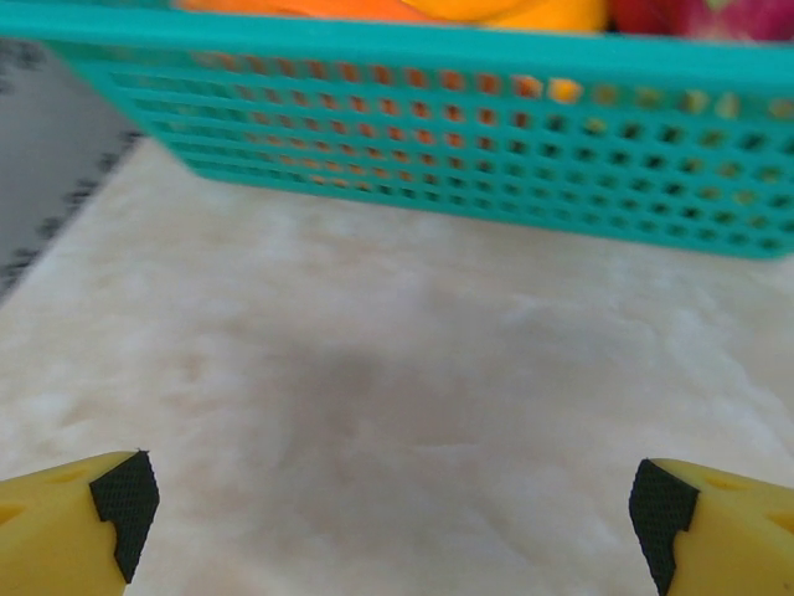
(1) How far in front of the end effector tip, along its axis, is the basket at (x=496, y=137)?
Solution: 9.7 centimetres
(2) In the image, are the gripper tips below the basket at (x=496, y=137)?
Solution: Yes
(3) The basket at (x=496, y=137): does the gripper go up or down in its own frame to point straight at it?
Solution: Up
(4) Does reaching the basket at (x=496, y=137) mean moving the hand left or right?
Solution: Right
